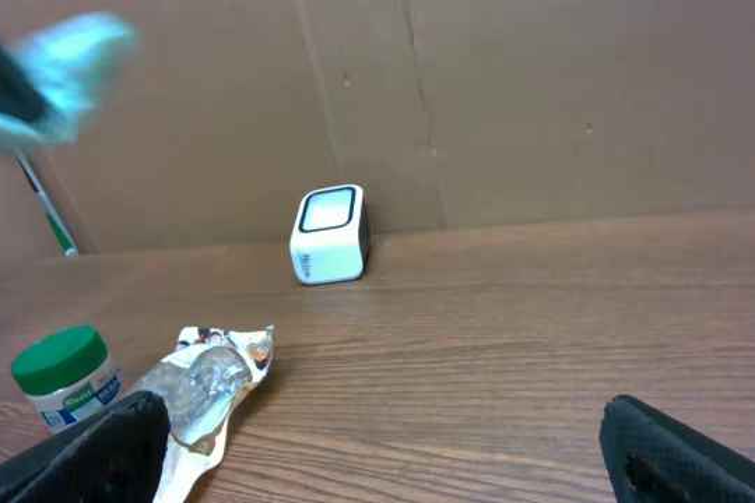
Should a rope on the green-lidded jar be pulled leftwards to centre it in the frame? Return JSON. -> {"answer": "no"}
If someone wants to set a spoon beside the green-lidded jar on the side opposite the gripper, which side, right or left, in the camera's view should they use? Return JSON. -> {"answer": "left"}
